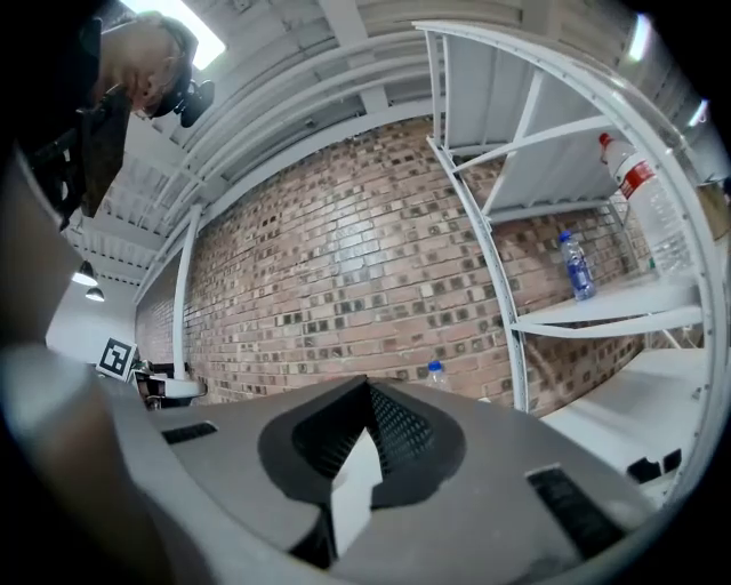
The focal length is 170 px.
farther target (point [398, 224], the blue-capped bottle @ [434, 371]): point [398, 224]
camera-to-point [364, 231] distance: 79.5 cm
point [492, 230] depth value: 61.4 cm
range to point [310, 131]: 133.2 cm
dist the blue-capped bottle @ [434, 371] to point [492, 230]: 63.1 cm
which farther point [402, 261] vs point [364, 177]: point [364, 177]
